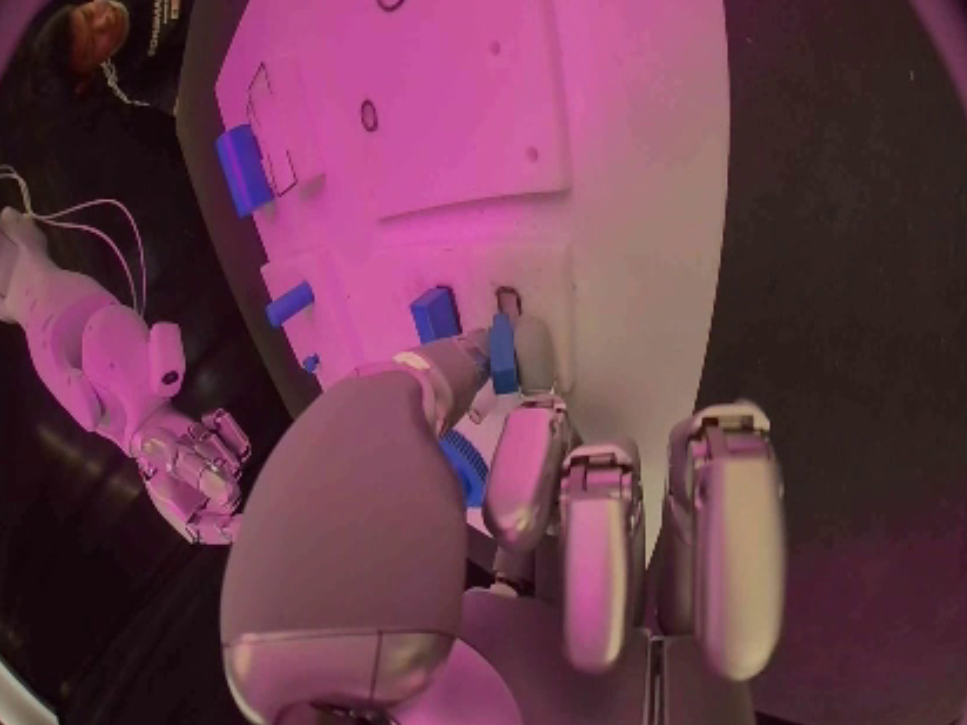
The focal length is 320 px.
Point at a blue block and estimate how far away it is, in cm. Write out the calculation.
Position in the image: (435, 313)
Edges: (414, 320), (456, 308)
Apparent size = sqrt((456 - 414)**2 + (320 - 308)**2) = 44 px
Real size ~ 2.1 cm
Depth = focal length * real size / apparent size = 320 * 2.1 / 44 = 15.3 cm
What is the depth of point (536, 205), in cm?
11.2
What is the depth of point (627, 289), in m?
0.11
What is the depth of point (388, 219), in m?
0.16
